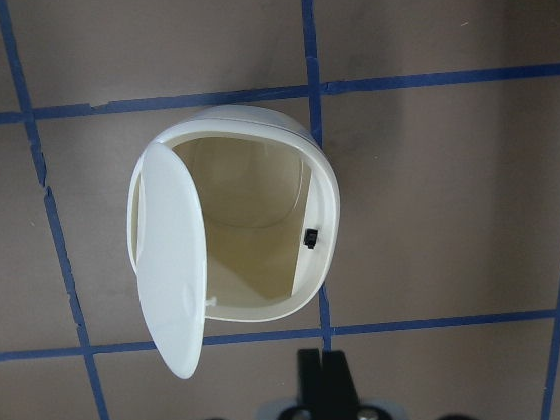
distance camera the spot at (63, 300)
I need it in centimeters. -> 45.5
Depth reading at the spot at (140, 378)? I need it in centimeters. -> 48.7
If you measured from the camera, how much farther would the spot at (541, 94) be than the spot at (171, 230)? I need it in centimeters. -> 16.2
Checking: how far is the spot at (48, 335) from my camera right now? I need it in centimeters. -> 46.9
